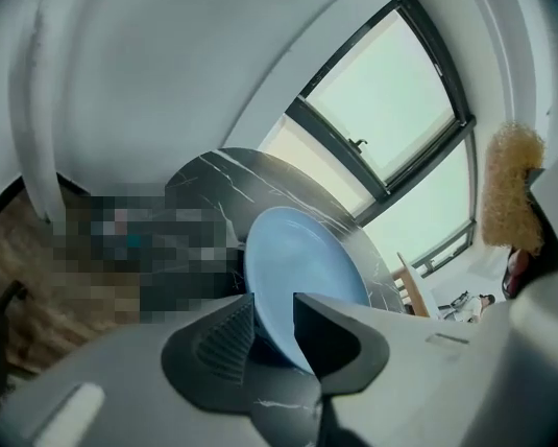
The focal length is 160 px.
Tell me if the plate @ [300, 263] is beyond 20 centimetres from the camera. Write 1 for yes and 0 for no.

1

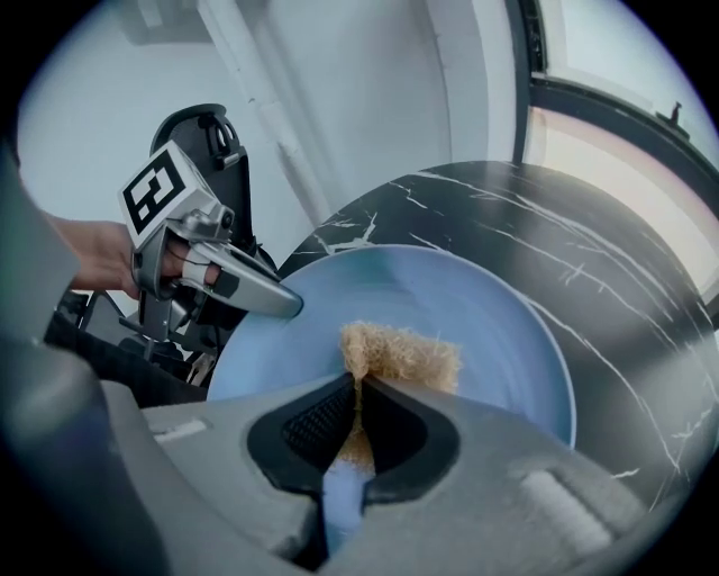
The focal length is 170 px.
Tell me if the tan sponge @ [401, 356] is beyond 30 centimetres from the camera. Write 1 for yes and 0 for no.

0

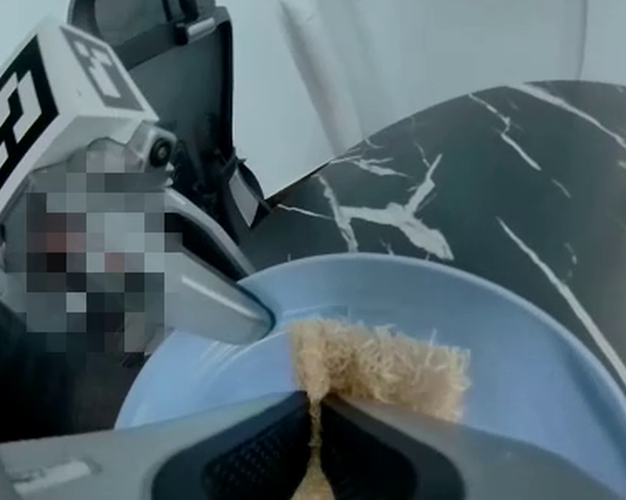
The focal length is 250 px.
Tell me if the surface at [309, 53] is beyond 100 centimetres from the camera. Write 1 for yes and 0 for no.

0

